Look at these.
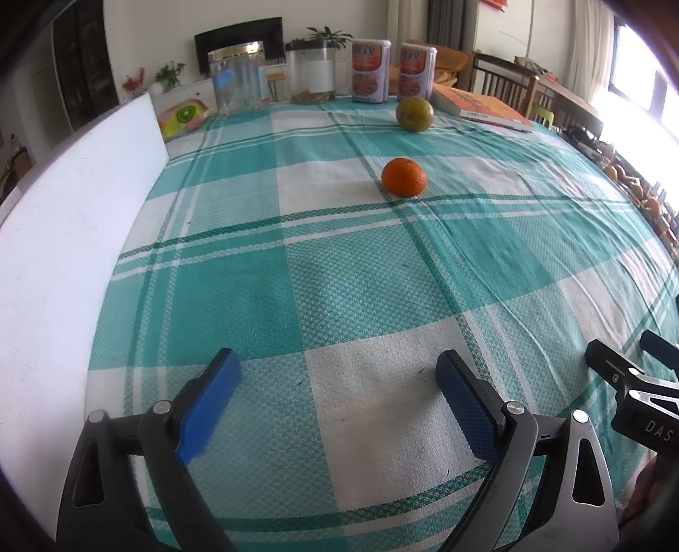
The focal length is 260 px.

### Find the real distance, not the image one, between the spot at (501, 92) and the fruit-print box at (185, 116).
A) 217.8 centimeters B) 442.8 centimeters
A) 217.8 centimeters

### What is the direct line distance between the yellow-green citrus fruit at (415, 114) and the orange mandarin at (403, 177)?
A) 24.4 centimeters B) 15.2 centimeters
B) 15.2 centimeters

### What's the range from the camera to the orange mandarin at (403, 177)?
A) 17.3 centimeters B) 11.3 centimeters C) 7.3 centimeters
A) 17.3 centimeters

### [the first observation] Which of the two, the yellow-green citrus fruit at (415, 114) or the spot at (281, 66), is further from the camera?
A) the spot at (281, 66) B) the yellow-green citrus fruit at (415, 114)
A) the spot at (281, 66)

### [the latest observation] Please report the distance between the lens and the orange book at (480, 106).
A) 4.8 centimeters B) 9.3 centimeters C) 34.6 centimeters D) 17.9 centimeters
C) 34.6 centimeters

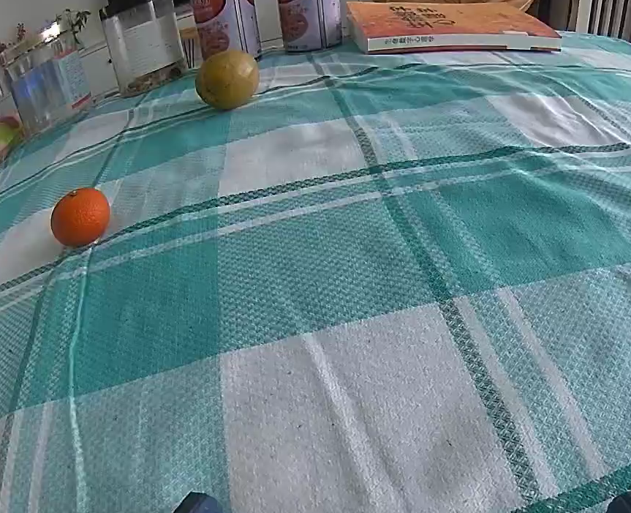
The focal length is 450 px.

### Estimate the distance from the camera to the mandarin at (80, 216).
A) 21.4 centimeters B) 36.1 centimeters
A) 21.4 centimeters

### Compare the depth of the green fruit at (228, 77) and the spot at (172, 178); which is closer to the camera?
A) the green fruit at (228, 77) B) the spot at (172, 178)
B) the spot at (172, 178)

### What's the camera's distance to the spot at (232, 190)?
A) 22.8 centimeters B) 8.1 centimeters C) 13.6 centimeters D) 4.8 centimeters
A) 22.8 centimeters

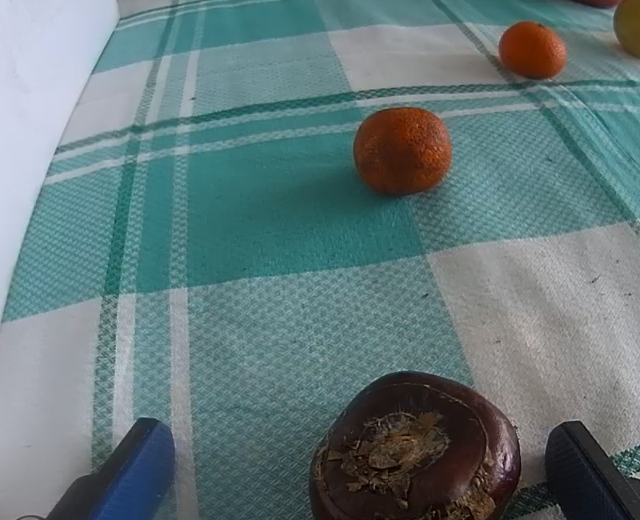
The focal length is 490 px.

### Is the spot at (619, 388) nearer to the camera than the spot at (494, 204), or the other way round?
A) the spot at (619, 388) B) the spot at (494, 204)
A) the spot at (619, 388)

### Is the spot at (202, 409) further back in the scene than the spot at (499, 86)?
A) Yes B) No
B) No

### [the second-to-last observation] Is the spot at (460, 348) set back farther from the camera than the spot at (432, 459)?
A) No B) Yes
B) Yes

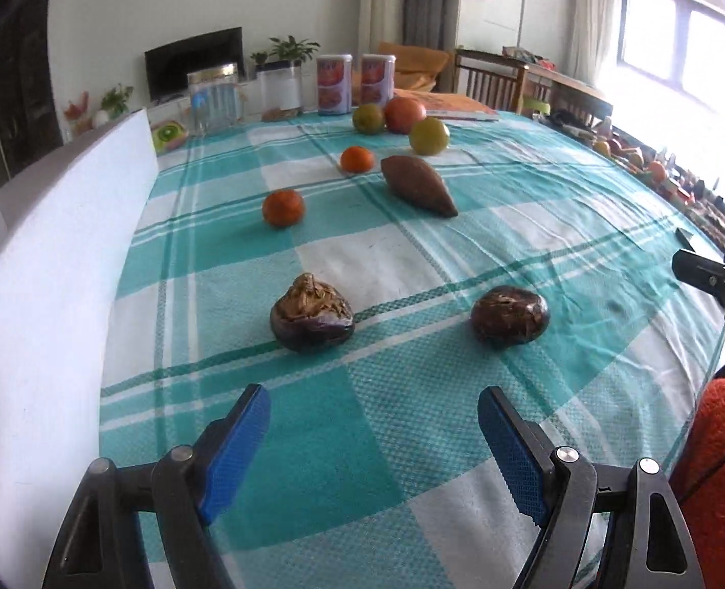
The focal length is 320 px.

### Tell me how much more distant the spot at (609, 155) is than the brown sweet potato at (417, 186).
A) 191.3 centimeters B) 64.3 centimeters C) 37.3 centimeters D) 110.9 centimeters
C) 37.3 centimeters

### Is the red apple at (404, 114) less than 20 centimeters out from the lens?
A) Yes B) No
B) No

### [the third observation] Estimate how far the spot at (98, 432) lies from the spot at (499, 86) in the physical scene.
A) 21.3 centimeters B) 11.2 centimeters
A) 21.3 centimeters

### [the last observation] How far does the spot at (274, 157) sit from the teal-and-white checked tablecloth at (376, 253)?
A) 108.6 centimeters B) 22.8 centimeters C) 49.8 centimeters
B) 22.8 centimeters

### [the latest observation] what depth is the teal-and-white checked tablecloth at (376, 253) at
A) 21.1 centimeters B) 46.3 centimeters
A) 21.1 centimeters

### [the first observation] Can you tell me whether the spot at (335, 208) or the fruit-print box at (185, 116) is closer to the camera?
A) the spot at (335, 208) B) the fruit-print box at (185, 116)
A) the spot at (335, 208)

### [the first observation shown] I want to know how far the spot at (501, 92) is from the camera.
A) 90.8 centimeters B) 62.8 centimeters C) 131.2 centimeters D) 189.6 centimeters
C) 131.2 centimeters

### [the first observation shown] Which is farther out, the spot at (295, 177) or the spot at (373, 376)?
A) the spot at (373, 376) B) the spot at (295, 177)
B) the spot at (295, 177)

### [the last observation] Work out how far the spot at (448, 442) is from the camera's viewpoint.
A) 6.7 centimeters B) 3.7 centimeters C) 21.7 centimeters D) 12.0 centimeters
D) 12.0 centimeters

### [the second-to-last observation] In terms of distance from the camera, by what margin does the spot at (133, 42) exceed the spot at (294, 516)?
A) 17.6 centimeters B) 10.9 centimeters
A) 17.6 centimeters

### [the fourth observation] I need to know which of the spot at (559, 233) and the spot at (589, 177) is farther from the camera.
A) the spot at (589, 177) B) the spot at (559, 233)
A) the spot at (589, 177)

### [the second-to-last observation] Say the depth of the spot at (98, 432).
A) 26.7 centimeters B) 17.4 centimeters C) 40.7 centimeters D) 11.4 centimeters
D) 11.4 centimeters

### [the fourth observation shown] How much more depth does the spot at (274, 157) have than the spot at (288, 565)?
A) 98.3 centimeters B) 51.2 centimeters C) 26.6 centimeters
C) 26.6 centimeters

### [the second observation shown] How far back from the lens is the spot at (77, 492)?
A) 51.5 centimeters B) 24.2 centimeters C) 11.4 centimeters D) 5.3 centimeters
C) 11.4 centimeters

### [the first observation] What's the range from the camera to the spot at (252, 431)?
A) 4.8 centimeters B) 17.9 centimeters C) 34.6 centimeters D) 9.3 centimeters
D) 9.3 centimeters

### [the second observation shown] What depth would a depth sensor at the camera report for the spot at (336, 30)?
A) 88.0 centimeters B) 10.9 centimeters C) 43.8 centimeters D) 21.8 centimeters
C) 43.8 centimeters

